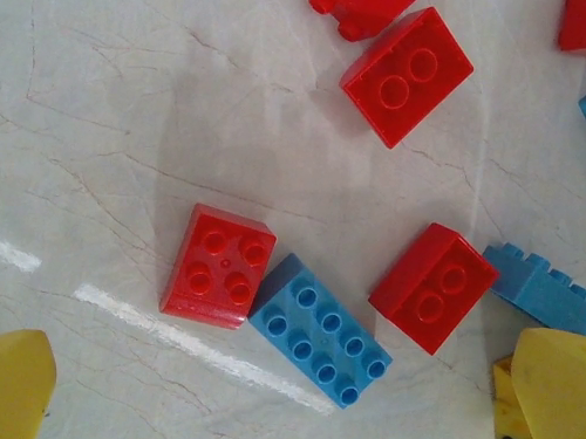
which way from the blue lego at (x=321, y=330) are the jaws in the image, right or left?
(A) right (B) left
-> (B)
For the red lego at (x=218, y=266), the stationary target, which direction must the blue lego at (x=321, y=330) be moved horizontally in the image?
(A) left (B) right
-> (A)
